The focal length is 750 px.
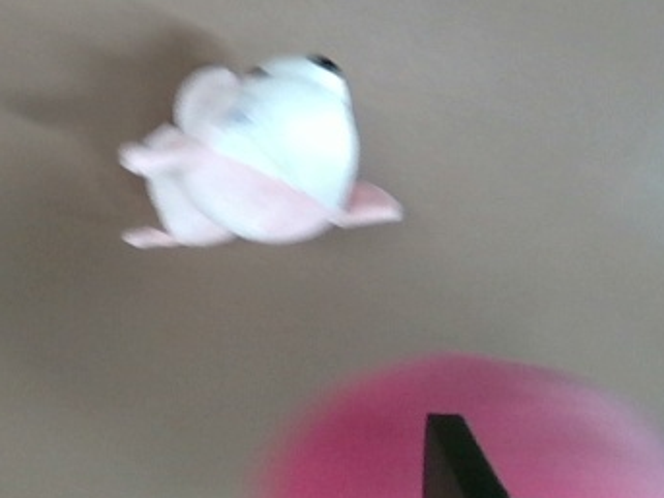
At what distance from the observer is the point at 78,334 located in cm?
56.2

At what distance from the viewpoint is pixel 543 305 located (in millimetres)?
733

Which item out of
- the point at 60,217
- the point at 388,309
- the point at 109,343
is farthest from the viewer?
the point at 388,309

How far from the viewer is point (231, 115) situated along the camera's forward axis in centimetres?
39.2

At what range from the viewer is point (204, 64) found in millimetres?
522

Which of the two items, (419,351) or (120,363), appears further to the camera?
(419,351)

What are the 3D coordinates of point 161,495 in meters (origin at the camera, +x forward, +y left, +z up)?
(0.645, 0.145, -0.207)

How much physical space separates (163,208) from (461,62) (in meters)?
0.270

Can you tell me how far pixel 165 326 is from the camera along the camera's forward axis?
0.588 m

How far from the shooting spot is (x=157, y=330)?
58.7cm

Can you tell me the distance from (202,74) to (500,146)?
271mm

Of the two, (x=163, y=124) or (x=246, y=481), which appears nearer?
(x=163, y=124)

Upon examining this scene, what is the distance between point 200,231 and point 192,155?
122 millimetres

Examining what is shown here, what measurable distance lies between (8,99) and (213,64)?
0.473 feet

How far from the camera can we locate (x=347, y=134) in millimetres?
429

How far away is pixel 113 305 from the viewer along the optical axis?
565 millimetres

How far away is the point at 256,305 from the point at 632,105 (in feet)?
1.241

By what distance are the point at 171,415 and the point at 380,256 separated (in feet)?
0.711

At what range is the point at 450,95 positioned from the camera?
61.2cm

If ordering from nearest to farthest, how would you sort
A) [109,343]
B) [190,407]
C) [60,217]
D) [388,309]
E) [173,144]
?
[173,144]
[60,217]
[109,343]
[190,407]
[388,309]

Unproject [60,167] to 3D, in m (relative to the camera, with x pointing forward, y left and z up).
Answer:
(0.510, 0.191, 0.057)

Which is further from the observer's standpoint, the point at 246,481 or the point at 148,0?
the point at 246,481

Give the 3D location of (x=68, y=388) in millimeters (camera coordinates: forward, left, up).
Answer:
(576, 205, -108)
